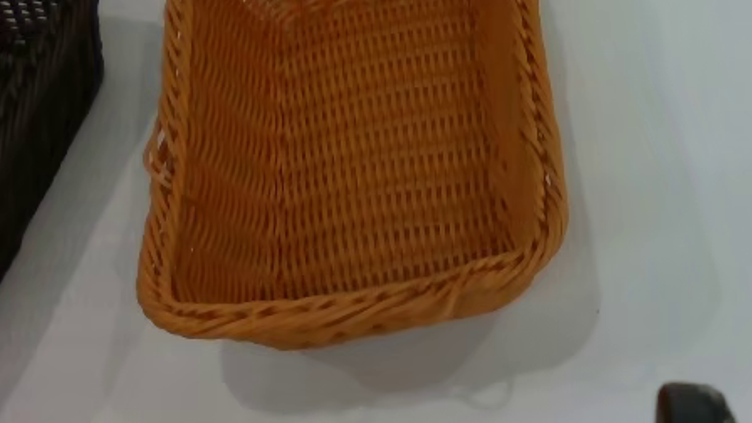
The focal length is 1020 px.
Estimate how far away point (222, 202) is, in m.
0.51
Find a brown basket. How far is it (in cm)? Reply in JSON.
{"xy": [344, 93], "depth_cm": 58.8}
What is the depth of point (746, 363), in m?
0.48
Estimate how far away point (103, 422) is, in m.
0.51
